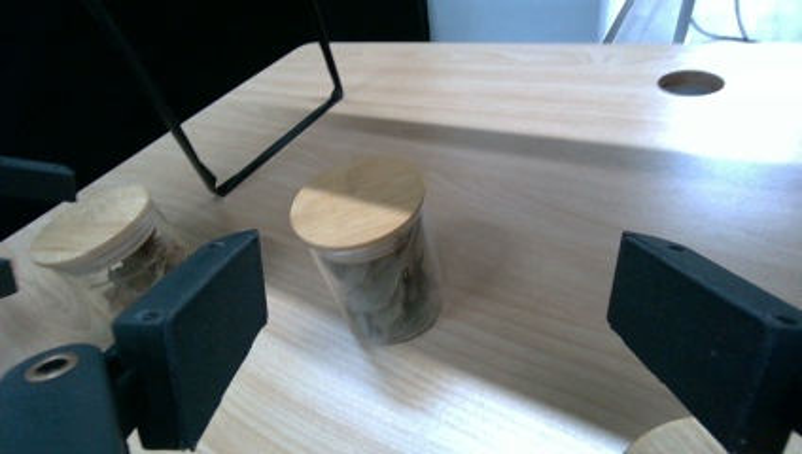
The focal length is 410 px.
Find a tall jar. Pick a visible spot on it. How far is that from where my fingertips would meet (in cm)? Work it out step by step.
Where the fingertips would meet: at (432, 250), depth ≈ 11.2 cm
Tall jar: at (369, 248), depth ≈ 18.1 cm
Ahead = object depth − fingertip depth = 18.1 − 11.2 = 6.9 cm
Right of the fingertips ≈ -2.2 cm
Down from the fingertips ≈ 0.3 cm
Straight-line distance = √(ahead² + right² + down²) = √(6.9² + (-2.2)² + 0.3²) = 7.2 cm
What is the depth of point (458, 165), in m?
0.345
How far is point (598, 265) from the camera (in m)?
0.245
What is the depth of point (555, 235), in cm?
26.8
